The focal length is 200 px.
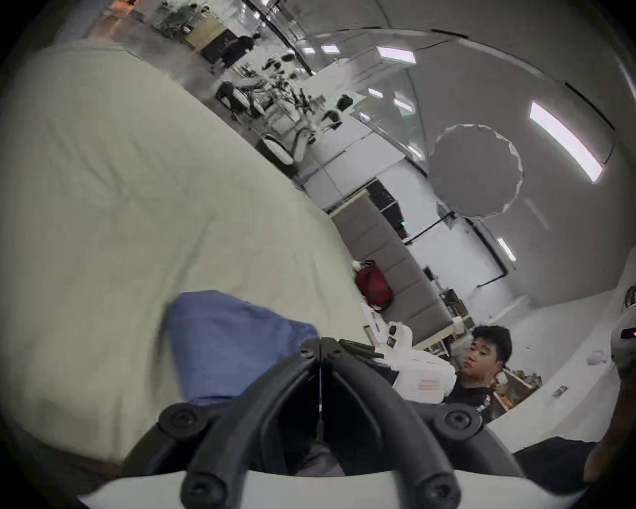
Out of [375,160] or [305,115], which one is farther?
[375,160]

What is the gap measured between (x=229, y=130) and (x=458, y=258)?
7432mm

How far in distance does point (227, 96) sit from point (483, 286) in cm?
864.9

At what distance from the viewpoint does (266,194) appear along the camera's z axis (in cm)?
70.7

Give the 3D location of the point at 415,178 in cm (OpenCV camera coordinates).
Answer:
(393.4, -305.7, 694.1)

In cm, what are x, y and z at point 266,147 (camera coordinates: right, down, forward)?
(-66.9, -138.1, 224.4)

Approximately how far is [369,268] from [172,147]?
1.077 m

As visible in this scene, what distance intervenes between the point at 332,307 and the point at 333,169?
10.487 feet

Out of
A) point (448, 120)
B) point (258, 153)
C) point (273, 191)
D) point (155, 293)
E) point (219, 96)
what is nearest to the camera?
point (155, 293)

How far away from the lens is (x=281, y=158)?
236.6 centimetres

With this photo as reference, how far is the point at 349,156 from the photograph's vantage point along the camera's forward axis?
322.6cm

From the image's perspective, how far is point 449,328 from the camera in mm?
857

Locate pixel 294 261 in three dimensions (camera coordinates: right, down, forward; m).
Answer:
(-0.069, 0.020, 0.585)

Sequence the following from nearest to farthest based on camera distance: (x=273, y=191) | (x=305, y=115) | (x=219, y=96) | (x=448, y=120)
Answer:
(x=273, y=191) < (x=305, y=115) < (x=219, y=96) < (x=448, y=120)

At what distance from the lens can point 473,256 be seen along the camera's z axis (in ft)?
18.021

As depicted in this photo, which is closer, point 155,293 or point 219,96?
point 155,293

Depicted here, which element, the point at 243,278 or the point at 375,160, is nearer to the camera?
the point at 243,278

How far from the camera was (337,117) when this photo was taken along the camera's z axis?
213.2 centimetres

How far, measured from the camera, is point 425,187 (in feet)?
21.797

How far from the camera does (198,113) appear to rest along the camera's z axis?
564 millimetres

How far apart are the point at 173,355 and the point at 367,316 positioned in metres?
0.826

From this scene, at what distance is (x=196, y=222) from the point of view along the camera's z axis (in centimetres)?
31.8

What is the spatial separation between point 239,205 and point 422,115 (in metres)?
8.630
